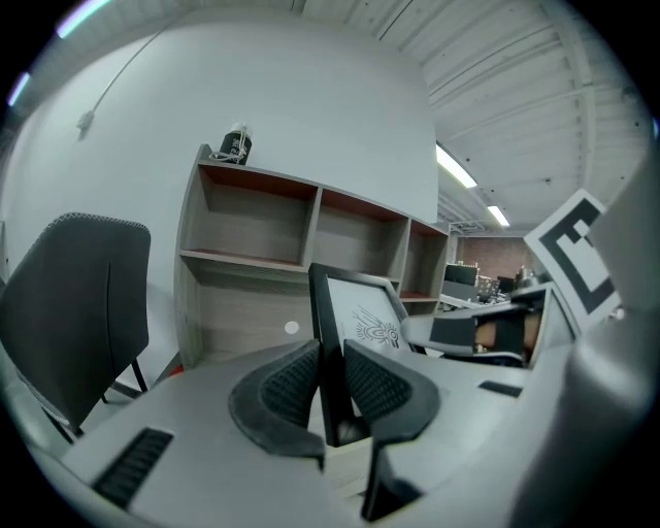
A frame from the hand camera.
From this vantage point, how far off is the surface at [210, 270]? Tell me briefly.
Looks like 39.4 centimeters.
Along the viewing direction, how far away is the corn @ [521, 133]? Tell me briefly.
I'd need a view that shows the corn, and this one doesn't.
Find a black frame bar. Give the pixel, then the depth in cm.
[327, 341], 11.7 centimeters
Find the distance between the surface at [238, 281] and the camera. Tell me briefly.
43.3 centimeters from the camera.
